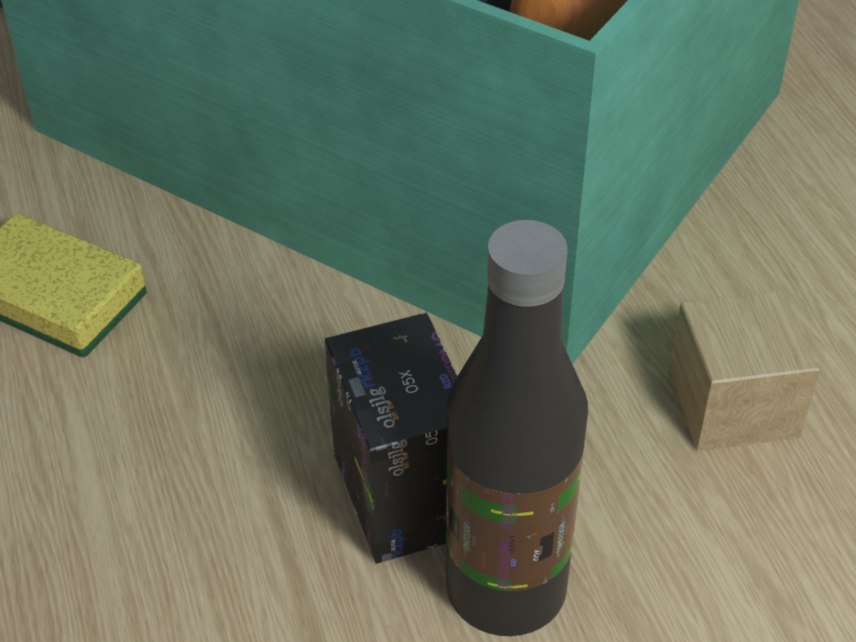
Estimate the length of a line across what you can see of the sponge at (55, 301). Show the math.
Real size ≈ 6.4 cm
Edges: (40, 338), (81, 240)
Size in the image = √((81 - 40)² + (338 - 240)²) = 106 px
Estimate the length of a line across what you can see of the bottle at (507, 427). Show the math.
Real size ≈ 5.8 cm
Edges: (447, 426), (585, 429)
Size in the image = √((585 - 447)² + (429 - 426)²) = 138 px
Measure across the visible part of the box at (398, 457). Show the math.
Real size ≈ 11.8 cm
Edges: (387, 322), (407, 554)
Size in the image = √((407 - 387)² + (554 - 322)²) = 233 px
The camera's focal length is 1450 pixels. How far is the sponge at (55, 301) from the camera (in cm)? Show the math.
Depth = focal length × real size / size in the image = 1450 × 6.4 / 106 = 87.5 cm
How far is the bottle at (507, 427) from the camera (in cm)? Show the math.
Depth = focal length × real size / size in the image = 1450 × 5.8 / 138 = 60.9 cm
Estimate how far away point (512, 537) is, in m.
0.64
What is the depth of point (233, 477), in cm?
76.2
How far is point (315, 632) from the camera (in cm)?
69.8
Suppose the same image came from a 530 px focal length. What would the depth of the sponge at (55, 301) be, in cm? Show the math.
Depth = focal length × real size / size in the image = 530 × 6.4 / 106 = 32.0 cm
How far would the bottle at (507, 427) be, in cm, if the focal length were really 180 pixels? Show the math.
Depth = focal length × real size / size in the image = 180 × 5.8 / 138 = 7.6 cm
